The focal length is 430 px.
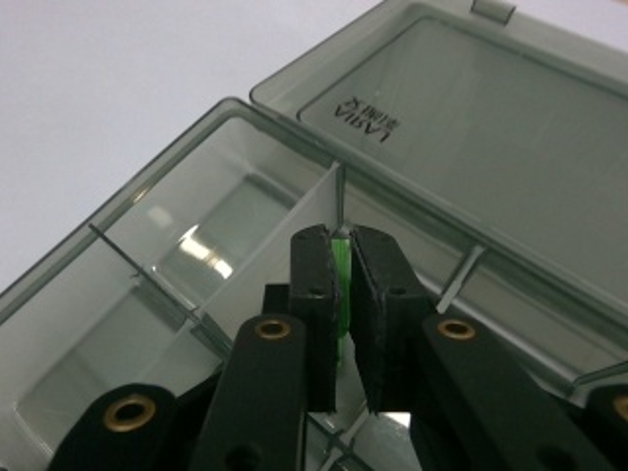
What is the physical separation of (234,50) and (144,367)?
0.163m

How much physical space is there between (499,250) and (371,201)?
4.8 centimetres

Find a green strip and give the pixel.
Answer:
(340,254)

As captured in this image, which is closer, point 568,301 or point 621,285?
point 568,301

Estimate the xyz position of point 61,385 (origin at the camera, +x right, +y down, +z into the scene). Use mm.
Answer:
(-87, 52, 144)

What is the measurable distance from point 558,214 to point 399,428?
10.0 cm

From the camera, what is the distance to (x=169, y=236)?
164 mm

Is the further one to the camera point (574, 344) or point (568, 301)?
point (574, 344)

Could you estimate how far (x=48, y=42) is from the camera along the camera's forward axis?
23.5 centimetres

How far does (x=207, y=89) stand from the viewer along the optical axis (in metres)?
0.209

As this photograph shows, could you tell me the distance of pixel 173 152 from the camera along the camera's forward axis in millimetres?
142

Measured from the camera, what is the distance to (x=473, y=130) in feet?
0.604

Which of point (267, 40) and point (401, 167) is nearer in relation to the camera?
point (401, 167)

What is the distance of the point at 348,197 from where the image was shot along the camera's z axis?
0.500 feet

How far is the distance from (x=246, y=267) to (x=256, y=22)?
0.170 m

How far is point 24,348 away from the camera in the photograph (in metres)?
0.132

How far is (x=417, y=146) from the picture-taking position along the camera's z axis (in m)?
0.180

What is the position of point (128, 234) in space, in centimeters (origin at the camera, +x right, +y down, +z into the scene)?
(-6.1, 0.0, 13.9)
